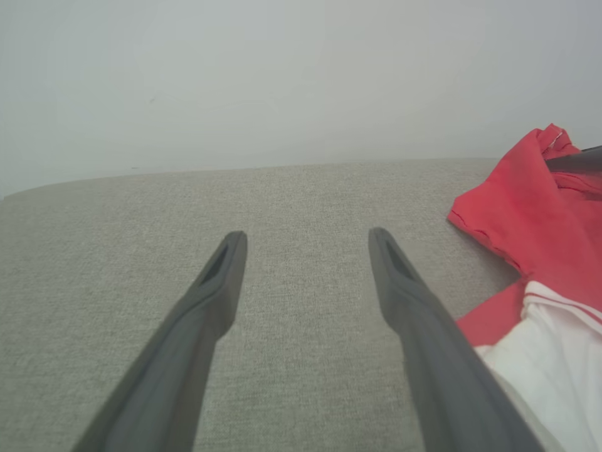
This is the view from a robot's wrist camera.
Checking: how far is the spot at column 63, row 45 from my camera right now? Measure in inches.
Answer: 16.9
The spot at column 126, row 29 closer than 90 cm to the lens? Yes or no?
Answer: Yes
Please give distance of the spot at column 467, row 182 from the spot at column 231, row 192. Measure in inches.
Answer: 10.0
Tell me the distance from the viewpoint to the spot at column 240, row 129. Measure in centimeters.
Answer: 51.4
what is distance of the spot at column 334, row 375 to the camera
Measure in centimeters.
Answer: 16.5
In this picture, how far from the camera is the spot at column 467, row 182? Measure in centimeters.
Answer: 31.9
